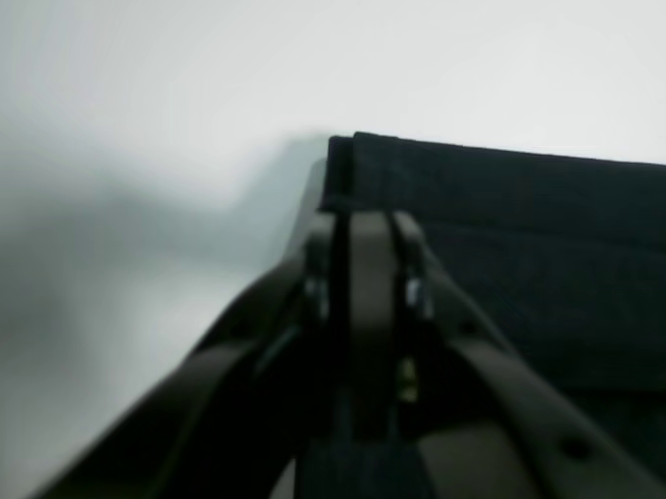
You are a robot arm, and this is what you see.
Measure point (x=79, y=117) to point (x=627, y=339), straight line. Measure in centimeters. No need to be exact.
about 24 cm
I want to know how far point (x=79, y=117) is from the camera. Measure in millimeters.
about 233 mm
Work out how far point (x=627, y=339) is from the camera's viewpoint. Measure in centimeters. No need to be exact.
about 19 cm
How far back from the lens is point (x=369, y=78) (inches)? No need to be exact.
about 9 in
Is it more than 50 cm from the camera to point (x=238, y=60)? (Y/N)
N
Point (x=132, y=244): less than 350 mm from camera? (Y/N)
Y
